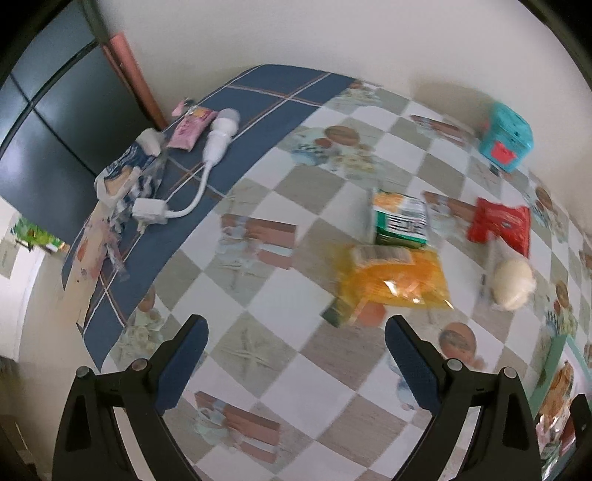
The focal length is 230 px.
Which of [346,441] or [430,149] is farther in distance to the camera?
[430,149]

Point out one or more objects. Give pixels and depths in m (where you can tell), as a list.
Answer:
- green-and-white packet (402, 220): 0.202 m
- red packet (500, 228)
- orange packet (394, 279): 0.163 m

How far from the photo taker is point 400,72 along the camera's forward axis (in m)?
0.289

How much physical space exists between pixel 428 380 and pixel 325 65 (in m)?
0.553

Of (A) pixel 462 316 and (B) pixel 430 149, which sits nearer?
(A) pixel 462 316

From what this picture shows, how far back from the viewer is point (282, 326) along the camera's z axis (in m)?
0.206

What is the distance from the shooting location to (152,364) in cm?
6.6

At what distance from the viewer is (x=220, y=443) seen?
0.164 m

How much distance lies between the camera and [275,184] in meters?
0.268

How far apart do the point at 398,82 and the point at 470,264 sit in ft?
1.183

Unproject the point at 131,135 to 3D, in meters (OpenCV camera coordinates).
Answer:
(-0.915, -0.665, 0.895)

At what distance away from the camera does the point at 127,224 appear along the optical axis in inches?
11.13

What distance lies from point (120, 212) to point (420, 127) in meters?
0.462

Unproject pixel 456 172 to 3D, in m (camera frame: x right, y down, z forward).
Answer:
(0.227, -0.114, 0.245)

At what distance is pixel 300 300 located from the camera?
21.3cm

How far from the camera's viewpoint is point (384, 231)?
0.199 metres

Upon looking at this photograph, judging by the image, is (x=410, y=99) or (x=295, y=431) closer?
(x=295, y=431)

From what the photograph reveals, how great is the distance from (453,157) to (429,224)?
0.142 meters
